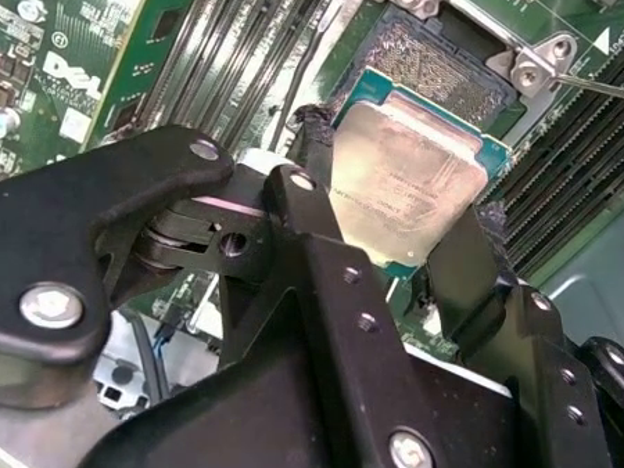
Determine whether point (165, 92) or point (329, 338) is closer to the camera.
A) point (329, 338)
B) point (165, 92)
A
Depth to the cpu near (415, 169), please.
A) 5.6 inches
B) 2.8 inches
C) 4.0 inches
A
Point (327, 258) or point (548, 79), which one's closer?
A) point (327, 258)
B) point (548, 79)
A
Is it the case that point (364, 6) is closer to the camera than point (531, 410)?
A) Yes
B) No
B
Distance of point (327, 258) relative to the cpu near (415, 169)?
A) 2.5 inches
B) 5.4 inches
A
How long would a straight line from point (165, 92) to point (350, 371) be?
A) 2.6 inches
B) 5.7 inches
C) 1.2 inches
B
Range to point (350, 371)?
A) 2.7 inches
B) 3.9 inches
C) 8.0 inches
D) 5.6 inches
A
